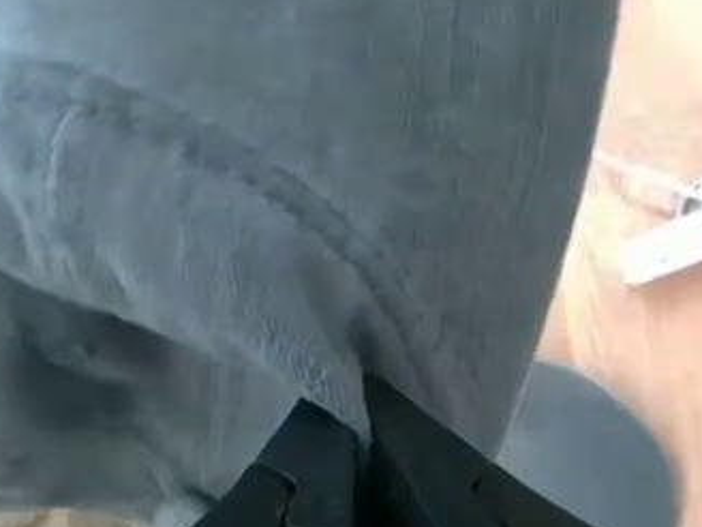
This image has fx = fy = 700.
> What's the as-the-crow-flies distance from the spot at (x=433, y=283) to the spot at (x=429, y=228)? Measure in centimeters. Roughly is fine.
1 centimeter
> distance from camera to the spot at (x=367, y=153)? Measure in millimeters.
115 millimeters
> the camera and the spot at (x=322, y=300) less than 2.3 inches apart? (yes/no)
No
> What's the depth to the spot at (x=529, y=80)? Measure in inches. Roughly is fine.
5 inches
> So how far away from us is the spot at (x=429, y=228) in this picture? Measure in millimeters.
118 millimeters
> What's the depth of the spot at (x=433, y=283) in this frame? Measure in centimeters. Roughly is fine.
12 centimeters
